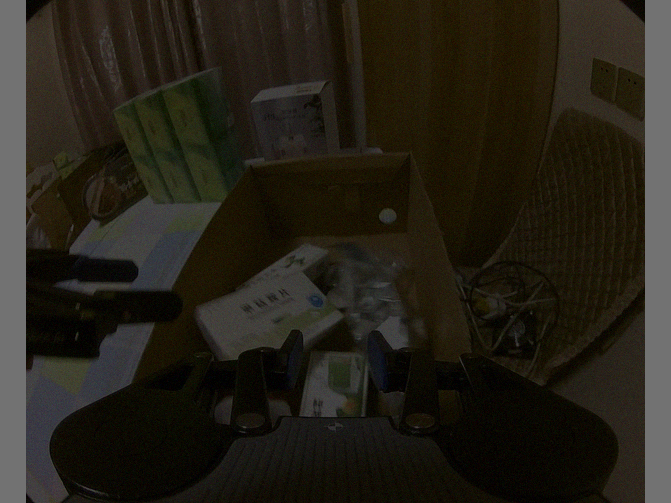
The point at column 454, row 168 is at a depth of sixty-eight centimetres.
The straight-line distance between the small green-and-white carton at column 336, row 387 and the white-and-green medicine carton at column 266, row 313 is nine centimetres.
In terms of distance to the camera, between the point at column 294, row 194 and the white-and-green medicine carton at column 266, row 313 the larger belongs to the point at column 294, row 194.
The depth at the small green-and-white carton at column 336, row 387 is twenty-four centimetres.
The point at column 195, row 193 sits fifty-four centimetres from the camera.
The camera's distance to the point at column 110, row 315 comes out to ten centimetres.
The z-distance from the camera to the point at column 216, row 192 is fifty-three centimetres.
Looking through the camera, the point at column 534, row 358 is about fifty-one centimetres away.
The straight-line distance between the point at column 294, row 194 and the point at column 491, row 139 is fifty-six centimetres.
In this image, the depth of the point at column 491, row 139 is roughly sixty-one centimetres.
